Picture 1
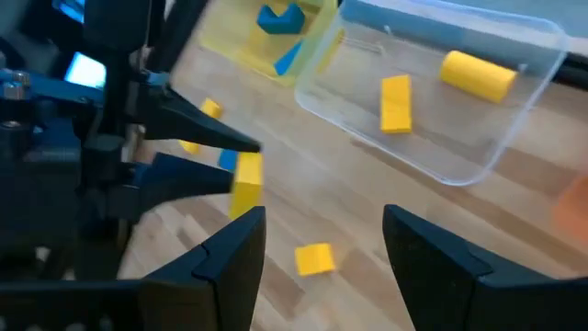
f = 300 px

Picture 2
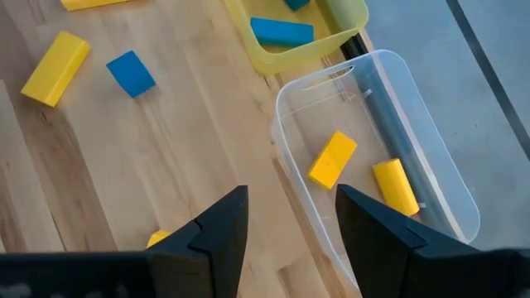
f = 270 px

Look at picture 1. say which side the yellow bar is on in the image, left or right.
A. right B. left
A.
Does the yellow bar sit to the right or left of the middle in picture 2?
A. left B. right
A.
